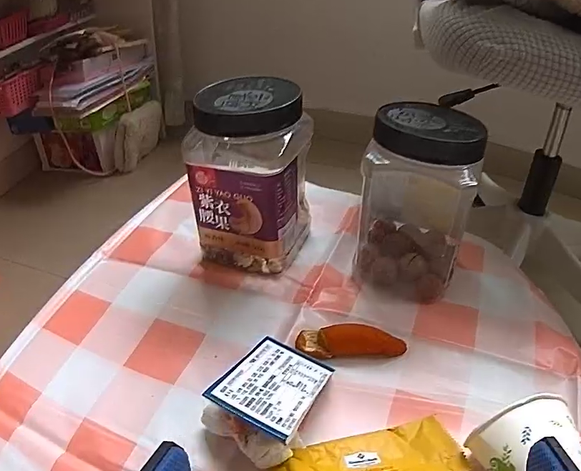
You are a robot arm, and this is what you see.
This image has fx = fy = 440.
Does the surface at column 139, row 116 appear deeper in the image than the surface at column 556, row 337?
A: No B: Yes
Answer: B: Yes
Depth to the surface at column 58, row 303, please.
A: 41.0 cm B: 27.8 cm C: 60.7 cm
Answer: A: 41.0 cm
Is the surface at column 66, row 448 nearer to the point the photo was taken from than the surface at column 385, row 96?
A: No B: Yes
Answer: B: Yes
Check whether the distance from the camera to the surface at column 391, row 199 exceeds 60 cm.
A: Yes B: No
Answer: B: No
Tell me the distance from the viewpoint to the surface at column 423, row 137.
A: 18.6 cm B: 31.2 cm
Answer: B: 31.2 cm
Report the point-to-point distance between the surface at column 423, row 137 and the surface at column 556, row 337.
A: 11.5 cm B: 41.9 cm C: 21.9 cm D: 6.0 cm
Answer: C: 21.9 cm
